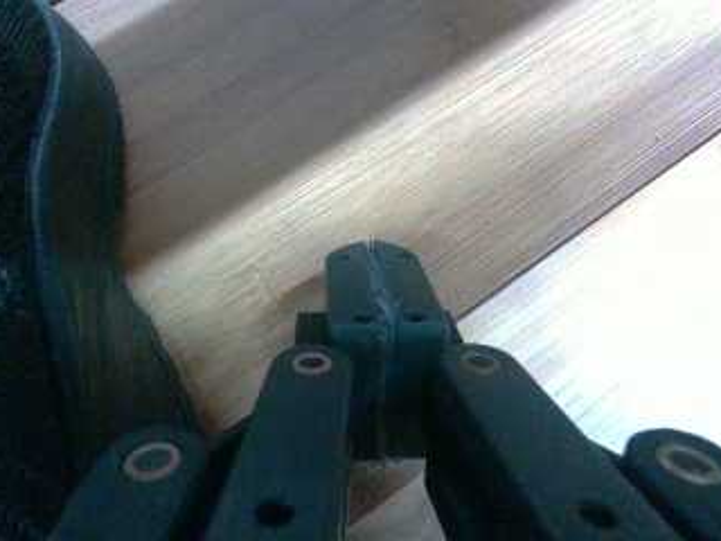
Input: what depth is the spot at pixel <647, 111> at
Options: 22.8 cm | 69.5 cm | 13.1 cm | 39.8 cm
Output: 13.1 cm
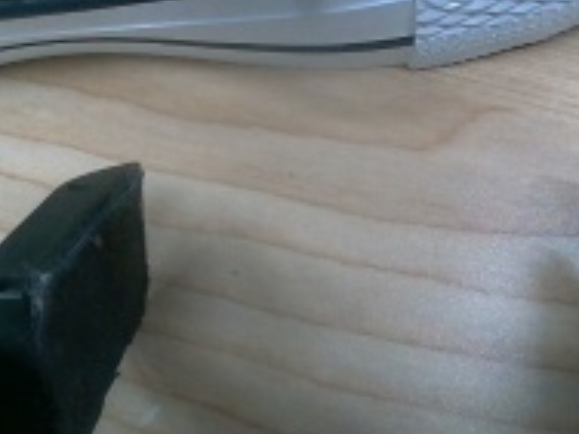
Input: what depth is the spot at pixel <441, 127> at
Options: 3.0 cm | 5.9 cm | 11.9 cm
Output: 11.9 cm
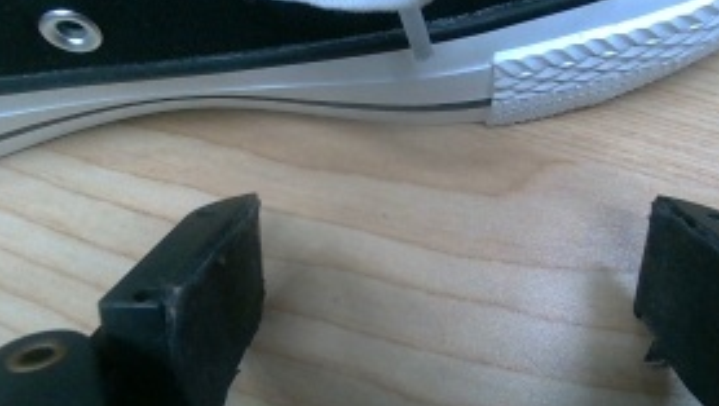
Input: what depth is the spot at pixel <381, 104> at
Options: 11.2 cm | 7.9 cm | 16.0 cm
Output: 11.2 cm
